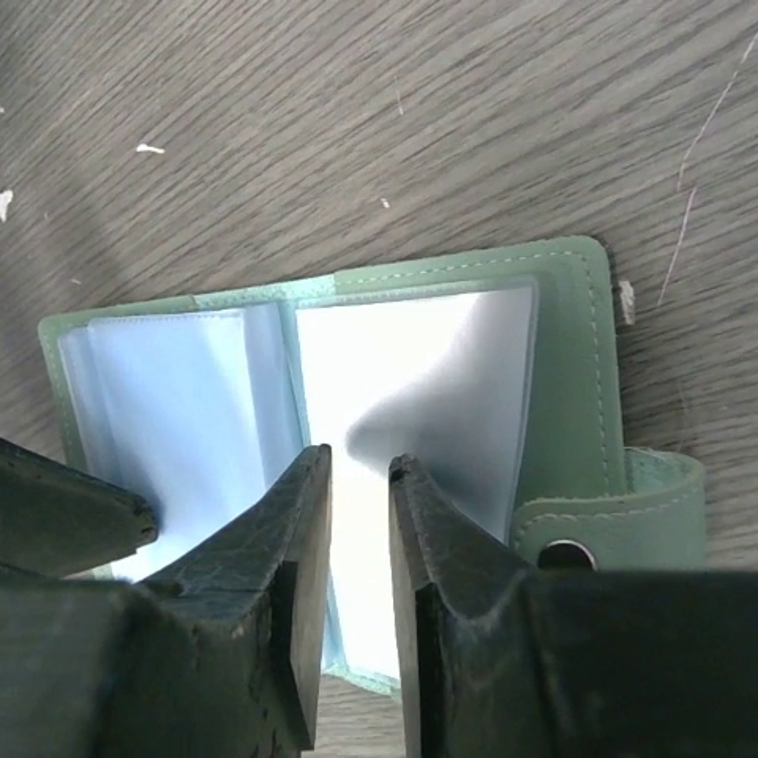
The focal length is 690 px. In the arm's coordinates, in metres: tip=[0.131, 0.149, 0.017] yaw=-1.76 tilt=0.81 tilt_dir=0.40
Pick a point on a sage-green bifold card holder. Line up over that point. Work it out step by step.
Sage-green bifold card holder: at (438, 359)
Spot straight below the gripper: (370, 463)
Gap right in the image ≈ 0.016 m
Gap up in the image ≈ 0.026 m
Image right, in the arm's axes = (cos(yaw), sin(yaw)) = (cos(-1.76), sin(-1.76)) = (-0.188, -0.982)
Image up, in the arm's axes = (-sin(yaw), cos(yaw)) = (0.982, -0.188)
Move = gap right · image right + gap up · image up = 0.016 · (-0.188, -0.982) + 0.026 · (0.982, -0.188) = (0.023, -0.021) m
New position = tip + move = (0.131, 0.149) + (0.023, -0.021) = (0.154, 0.128) m
Length of the move = √(0.023² + (-0.021)²) = 0.031 m
Lined up already (within 0.02 m)? 0.031 ≥ 0.02, so no
